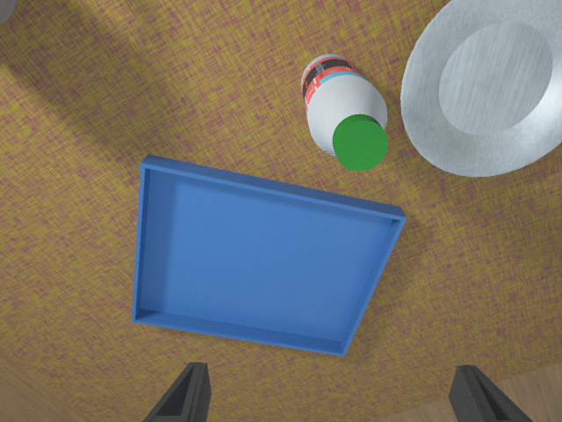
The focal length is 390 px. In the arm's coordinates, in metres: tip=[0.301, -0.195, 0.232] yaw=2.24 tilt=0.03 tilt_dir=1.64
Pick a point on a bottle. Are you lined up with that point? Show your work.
Bottle: pixel (344, 112)
Where the gripper would land: (293, 92)
Offset right in the picture ≈ 0.026 m
Offset up in the picture ≈ 0.020 m, ignoring height (the point only appears below the landing spot because of the viewpoint)
Picture right, in the arm's axes = (cos(yaw), sin(yaw)) = (cos(2.24), sin(2.24)) = (-0.620, 0.784)
Picture up, in the arm's axes = (-sin(yaw), cos(yaw)) = (-0.784, -0.620)
Move = offset right × picture right + offset up × picture up = 0.026 × (-0.620, 0.784) + 0.020 × (-0.784, -0.620) = (-0.032, 0.008) m
Target = tip + move = (0.301, -0.195) + (-0.032, 0.008) = (0.269, -0.187) m
Length of the move = √((-0.032)² + 0.008²) = 0.033 m
Lined up (within 0.02 m)? 0.033 ≥ 0.02, so no
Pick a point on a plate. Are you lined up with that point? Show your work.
Plate: pixel (486, 86)
Where the gripper would land: (293, 92)
Offset right in the picture ≈ 0.179 m
Offset up in the picture ≈ 0.004 m
Picture right, in the arm's axes = (cos(yaw), sin(yaw)) = (cos(2.24), sin(2.24)) = (-0.620, 0.784)
Picture up, in the arm's axes = (-sin(yaw), cos(yaw)) = (-0.784, -0.620)
Move = offset right × picture right + offset up × picture up = 0.179 × (-0.620, 0.784) + 0.004 × (-0.784, -0.620) = (-0.114, 0.138) m
Target = tip + move = (0.301, -0.195) + (-0.114, 0.138) = (0.187, -0.057) m
Length of the move = √((-0.114)² + 0.138²) = 0.179 m
Lined up (within 0.02 m)? 0.179 ≥ 0.02, so no
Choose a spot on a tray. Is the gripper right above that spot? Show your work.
Tray: pixel (255, 257)
Where the gripper would land: (293, 92)
Offset right in the picture ≈ -0.043 m
Offset up in the picture ≈ -0.189 m
Picture right, in the arm's axes = (cos(yaw), sin(yaw)) = (cos(2.24), sin(2.24)) = (-0.620, 0.784)
Picture up, in the arm's axes = (-sin(yaw), cos(yaw)) = (-0.784, -0.620)
Move = offset right × picture right + offset up × picture up = -0.043 × (-0.620, 0.784) + (-0.189) × (-0.784, -0.620) = (0.175, 0.083) m
Target = tip + move = (0.301, -0.195) + (0.175, 0.083) = (0.476, -0.112) m
Length of the move = √(0.175² + 0.083²) = 0.194 m
Lined up (within 0.02 m)? 0.194 ≥ 0.02, so no
